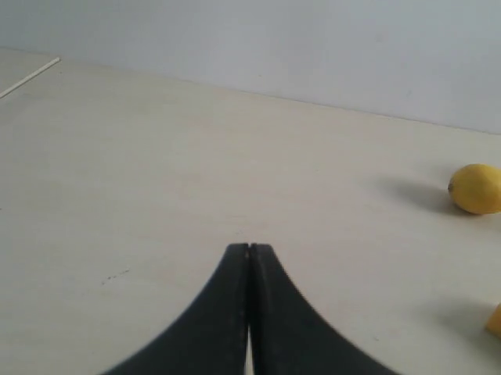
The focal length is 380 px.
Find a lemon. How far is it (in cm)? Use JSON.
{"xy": [476, 187], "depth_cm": 43.7}
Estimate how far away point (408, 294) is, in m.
0.349
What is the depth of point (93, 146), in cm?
47.2
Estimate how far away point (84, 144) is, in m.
0.473
